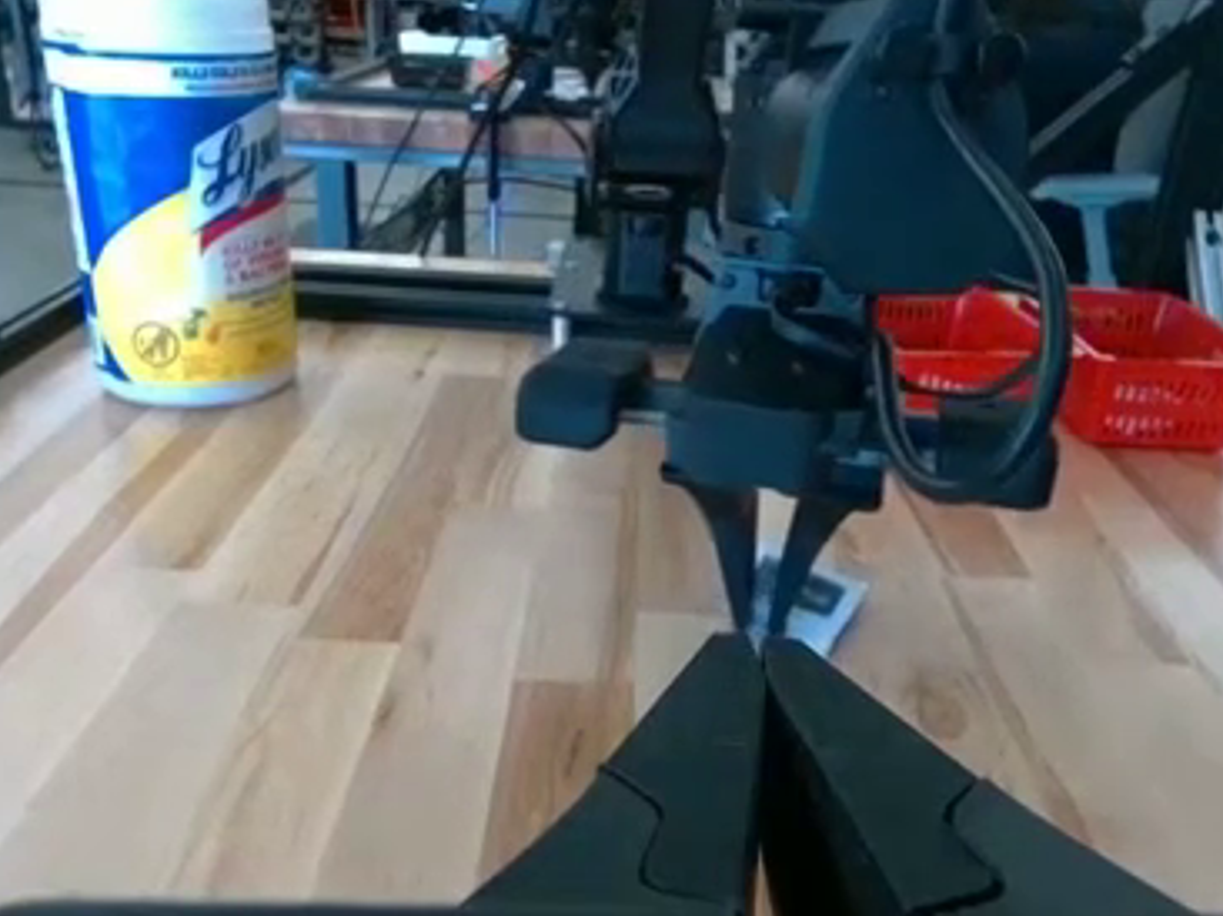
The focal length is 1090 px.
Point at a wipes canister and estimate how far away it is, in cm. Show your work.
Location: (155, 35)
Edges: (69, 192), (282, 172)
Apparent span = √((282 − 69)² + (192 − 172)²) = 214 px
Actual span ≈ 10.3 cm
Distance = focal length × actual span ÷ apparent span = 1090 × 10.3 ÷ 214 = 52.5 cm
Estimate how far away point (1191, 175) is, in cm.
71.0
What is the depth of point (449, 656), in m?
0.402
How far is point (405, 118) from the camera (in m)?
1.567
